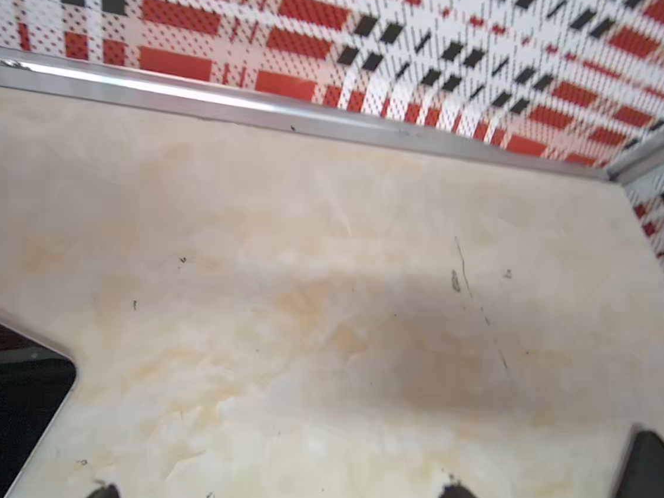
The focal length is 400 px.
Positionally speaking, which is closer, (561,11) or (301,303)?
(301,303)

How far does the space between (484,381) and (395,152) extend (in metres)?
0.23

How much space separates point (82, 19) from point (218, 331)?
0.28m

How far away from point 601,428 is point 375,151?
0.34 meters

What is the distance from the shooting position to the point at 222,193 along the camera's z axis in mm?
330

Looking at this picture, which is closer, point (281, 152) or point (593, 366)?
point (281, 152)

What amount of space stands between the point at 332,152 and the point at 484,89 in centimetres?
22.9

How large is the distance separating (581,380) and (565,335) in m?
0.04

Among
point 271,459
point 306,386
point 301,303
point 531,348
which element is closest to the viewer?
point 271,459

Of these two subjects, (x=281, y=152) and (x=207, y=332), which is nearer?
(x=207, y=332)

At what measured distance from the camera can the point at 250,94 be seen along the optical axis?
0.42 m

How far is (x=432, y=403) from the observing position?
1.098ft

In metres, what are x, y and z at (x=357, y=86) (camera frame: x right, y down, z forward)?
(0.025, -0.168, 0.468)

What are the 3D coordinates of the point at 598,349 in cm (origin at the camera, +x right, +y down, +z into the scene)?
(28.4, 10.4, 46.6)

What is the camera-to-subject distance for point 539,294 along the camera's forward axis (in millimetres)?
458

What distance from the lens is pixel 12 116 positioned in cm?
27.3

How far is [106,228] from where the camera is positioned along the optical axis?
27.1 cm

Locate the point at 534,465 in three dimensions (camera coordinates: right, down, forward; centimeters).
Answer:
(17.2, 17.6, 35.7)

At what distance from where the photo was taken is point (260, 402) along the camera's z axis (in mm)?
269

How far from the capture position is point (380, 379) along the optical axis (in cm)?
32.3

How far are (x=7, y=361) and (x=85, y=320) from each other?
0.05 m

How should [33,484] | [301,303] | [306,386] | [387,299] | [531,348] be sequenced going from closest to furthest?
[33,484] < [306,386] < [301,303] < [387,299] < [531,348]

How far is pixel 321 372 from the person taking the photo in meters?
0.30
